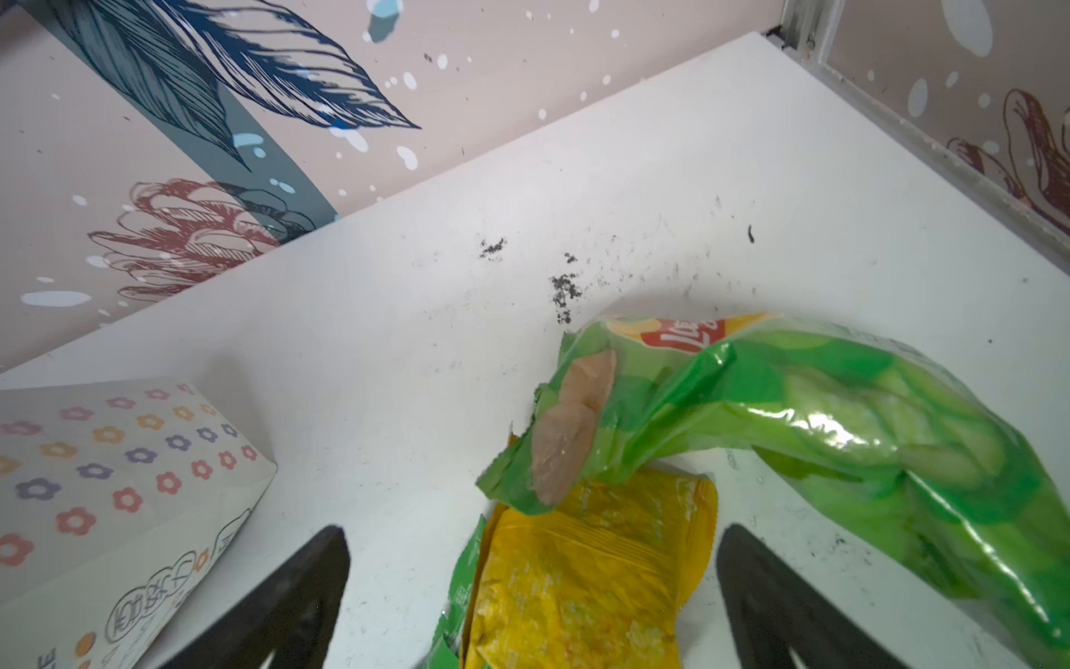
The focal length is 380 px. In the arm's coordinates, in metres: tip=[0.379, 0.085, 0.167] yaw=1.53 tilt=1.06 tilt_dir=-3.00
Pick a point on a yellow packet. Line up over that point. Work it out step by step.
Yellow packet: at (585, 578)
Where the gripper would land: (596, 564)
Gap right in the picture: about -0.004 m
Gap up in the picture: about -0.006 m
Picture right, in the arm's axes = (cos(yaw), sin(yaw)) = (cos(1.53), sin(1.53)) = (0.041, 0.999)
Picture up, in the arm's axes = (-sin(yaw), cos(yaw)) = (-0.999, 0.041)
Move = gap right * picture right + gap up * picture up = -0.004 * (0.041, 0.999) + (-0.006) * (-0.999, 0.041) = (0.006, -0.004) m
New position = tip + move = (0.379, 0.085) + (0.006, -0.004) = (0.385, 0.081) m
Length of the move = sqrt(0.006^2 + (-0.004)^2) = 0.007 m
Lined up to begin with (within 0.02 m)? 0.007 < 0.02, so yes
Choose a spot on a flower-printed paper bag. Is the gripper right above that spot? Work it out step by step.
Flower-printed paper bag: at (115, 464)
Where the gripper would land: (596, 564)
Gap right in the picture: about -0.272 m
Gap up in the picture: about 0.045 m
Picture right, in the arm's axes = (cos(yaw), sin(yaw)) = (cos(1.53), sin(1.53)) = (0.041, 0.999)
Picture up, in the arm's axes = (-sin(yaw), cos(yaw)) = (-0.999, 0.041)
Move = gap right * picture right + gap up * picture up = -0.272 * (0.041, 0.999) + 0.045 * (-0.999, 0.041) = (-0.056, -0.270) m
New position = tip + move = (0.379, 0.085) + (-0.056, -0.270) = (0.323, -0.185) m
Length of the move = sqrt((-0.056)^2 + (-0.270)^2) = 0.276 m
Lined up (within 0.02 m)? 0.276 >= 0.02, so no
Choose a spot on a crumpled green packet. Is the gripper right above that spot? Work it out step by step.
Crumpled green packet: at (811, 417)
Where the gripper would land: (596, 564)
Gap right in the picture: about 0.078 m
Gap up in the picture: about 0.031 m
Picture right, in the arm's axes = (cos(yaw), sin(yaw)) = (cos(1.53), sin(1.53)) = (0.041, 0.999)
Picture up, in the arm's axes = (-sin(yaw), cos(yaw)) = (-0.999, 0.041)
Move = gap right * picture right + gap up * picture up = 0.078 * (0.041, 0.999) + 0.031 * (-0.999, 0.041) = (-0.028, 0.079) m
New position = tip + move = (0.379, 0.085) + (-0.028, 0.079) = (0.351, 0.164) m
Length of the move = sqrt((-0.028)^2 + 0.079^2) = 0.084 m
Lined up (within 0.02 m)? 0.084 >= 0.02, so no
